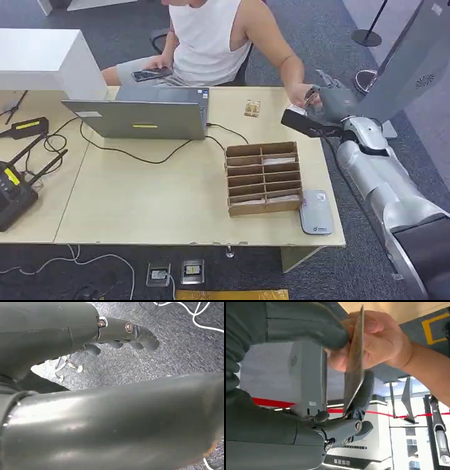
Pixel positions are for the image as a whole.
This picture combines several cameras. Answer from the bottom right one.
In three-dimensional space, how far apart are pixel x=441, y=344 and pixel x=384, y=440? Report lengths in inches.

146.6 inches

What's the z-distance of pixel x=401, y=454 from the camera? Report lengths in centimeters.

494.8 centimeters

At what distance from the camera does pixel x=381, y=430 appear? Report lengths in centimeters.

490.9 centimeters

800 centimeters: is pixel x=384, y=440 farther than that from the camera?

No

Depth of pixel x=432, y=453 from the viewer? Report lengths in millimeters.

4469 millimeters

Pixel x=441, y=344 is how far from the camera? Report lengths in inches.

79.5 inches

